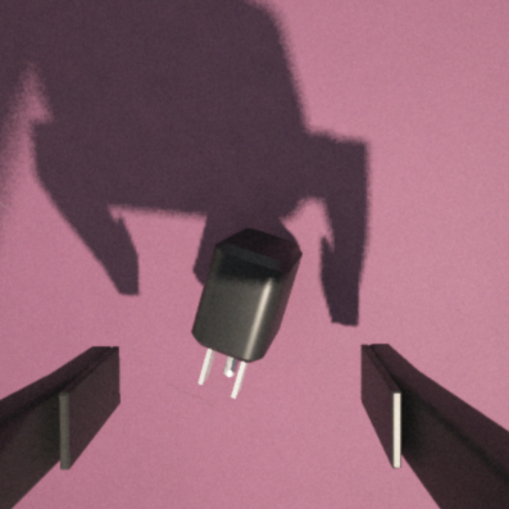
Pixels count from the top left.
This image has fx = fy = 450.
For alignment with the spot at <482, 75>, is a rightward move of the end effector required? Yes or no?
Yes
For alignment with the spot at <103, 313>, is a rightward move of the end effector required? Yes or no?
No
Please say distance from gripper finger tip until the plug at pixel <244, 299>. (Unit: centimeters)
Approximately 2.3 cm
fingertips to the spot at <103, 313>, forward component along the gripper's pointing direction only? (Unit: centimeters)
Approximately 5.7 cm
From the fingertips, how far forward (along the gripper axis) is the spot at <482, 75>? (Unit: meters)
Approximately 0.015 m
